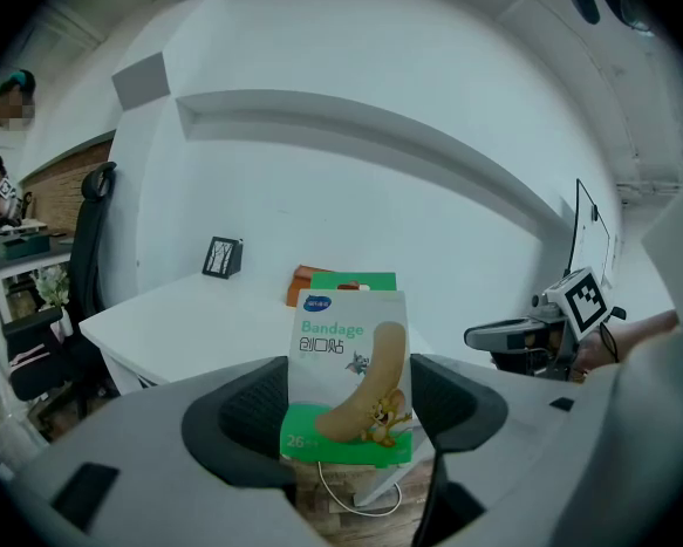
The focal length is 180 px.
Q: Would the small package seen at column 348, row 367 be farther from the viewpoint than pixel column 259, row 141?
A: no
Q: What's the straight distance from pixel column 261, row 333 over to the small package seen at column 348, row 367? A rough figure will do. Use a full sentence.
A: The distance separating pixel column 261, row 333 and the small package seen at column 348, row 367 is roughly 404 millimetres.
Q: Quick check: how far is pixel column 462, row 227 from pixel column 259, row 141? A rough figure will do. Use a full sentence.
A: The direct distance between pixel column 462, row 227 and pixel column 259, row 141 works out to 1191 millimetres.
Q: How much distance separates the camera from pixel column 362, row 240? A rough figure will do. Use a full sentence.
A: The camera sees pixel column 362, row 240 at a depth of 860 millimetres.
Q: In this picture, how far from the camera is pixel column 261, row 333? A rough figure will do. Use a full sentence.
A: In camera coordinates, pixel column 261, row 333 has a depth of 425 millimetres.
